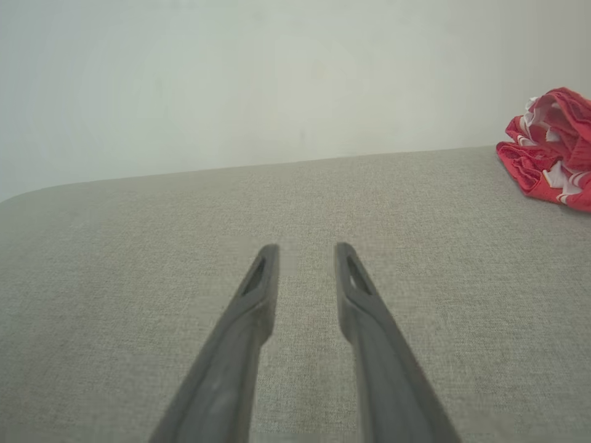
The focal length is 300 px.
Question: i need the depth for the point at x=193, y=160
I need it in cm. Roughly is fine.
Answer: 71 cm or so.

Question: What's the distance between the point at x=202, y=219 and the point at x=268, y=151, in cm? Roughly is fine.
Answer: Approximately 37 cm.

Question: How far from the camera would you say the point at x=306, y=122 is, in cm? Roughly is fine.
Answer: 62 cm or so.

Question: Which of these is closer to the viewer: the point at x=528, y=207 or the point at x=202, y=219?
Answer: The point at x=528, y=207, I think.

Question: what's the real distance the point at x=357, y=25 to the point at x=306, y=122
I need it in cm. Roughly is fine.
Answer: 19 cm

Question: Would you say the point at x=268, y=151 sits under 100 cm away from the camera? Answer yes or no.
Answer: yes

